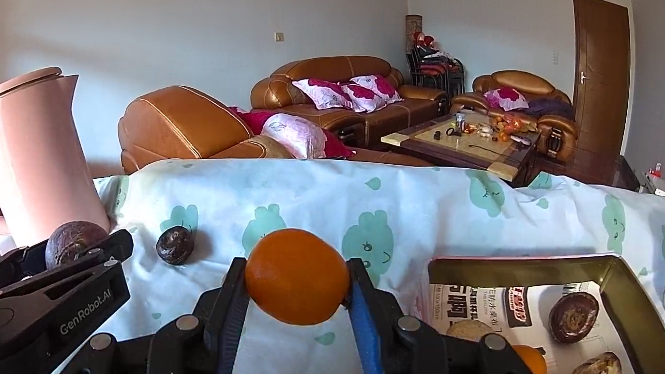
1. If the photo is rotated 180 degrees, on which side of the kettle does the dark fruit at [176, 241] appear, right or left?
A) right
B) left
B)
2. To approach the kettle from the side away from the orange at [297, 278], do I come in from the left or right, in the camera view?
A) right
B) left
B)
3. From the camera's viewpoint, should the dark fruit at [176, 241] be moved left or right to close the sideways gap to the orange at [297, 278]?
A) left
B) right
B)
